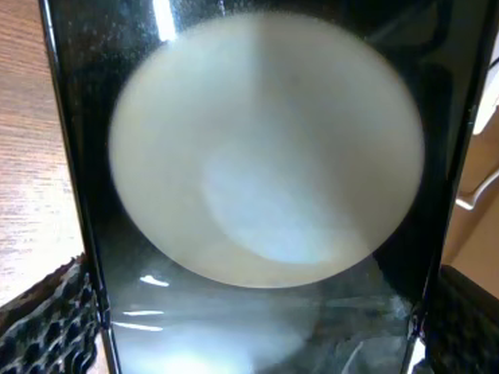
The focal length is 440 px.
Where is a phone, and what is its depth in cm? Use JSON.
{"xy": [291, 8], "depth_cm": 7.3}
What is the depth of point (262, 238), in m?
0.088
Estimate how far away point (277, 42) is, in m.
0.074
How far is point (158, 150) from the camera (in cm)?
8.0
